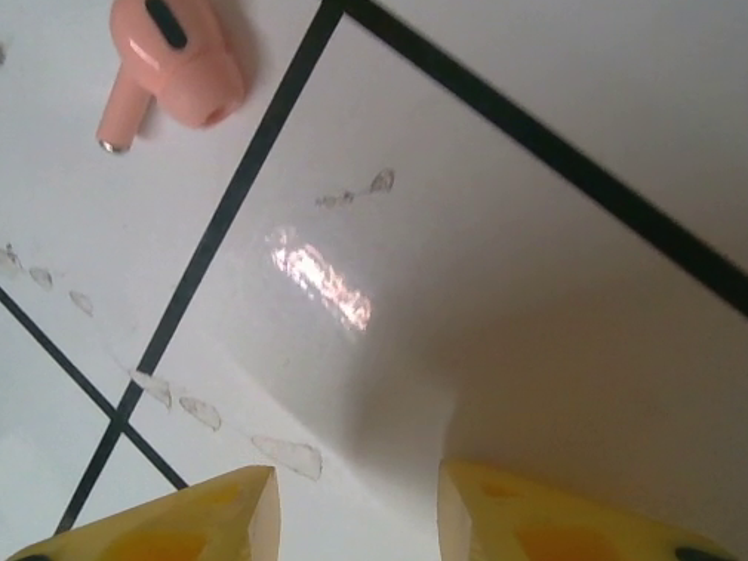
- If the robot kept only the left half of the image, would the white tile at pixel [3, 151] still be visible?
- Yes
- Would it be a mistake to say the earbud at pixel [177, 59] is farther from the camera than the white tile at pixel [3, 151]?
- Yes
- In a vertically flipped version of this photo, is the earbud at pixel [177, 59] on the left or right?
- Left
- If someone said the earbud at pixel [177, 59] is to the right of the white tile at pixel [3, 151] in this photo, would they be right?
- Yes
